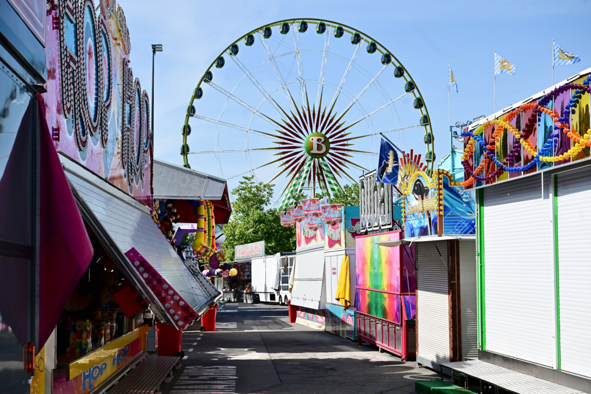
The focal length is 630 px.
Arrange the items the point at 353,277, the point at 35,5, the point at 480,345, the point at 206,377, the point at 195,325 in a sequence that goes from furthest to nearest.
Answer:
the point at 195,325 → the point at 353,277 → the point at 206,377 → the point at 480,345 → the point at 35,5

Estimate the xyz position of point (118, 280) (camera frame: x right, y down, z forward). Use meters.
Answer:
(-2.53, 1.20, 8.97)

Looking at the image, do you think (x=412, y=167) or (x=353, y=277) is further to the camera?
(x=353, y=277)

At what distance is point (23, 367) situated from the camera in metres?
3.13

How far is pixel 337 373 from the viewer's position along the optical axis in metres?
12.9

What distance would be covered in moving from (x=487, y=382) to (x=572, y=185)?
3.05 meters

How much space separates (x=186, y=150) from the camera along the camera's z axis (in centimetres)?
2225

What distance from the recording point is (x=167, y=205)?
50.8 feet

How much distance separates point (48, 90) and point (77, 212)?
2.31 m

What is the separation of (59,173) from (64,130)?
2.77 m

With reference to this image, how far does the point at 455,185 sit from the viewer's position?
1108 centimetres

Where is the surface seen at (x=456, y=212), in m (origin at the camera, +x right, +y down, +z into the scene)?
(3.14, 0.31, 12.27)

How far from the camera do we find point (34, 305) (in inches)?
128

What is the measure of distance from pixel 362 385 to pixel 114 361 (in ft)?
15.0

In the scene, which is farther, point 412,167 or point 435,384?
point 412,167

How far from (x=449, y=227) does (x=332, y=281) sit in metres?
9.53

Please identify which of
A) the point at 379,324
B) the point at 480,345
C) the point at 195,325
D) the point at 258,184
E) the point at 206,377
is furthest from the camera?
the point at 258,184

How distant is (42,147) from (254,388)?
8.53 meters

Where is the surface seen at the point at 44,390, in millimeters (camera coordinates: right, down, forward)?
(-2116, 1635, 5301)

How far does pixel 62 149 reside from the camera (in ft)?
19.7

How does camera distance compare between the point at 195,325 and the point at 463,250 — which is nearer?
the point at 463,250

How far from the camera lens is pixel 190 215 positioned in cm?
1991

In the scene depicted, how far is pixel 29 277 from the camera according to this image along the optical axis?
3.22 metres
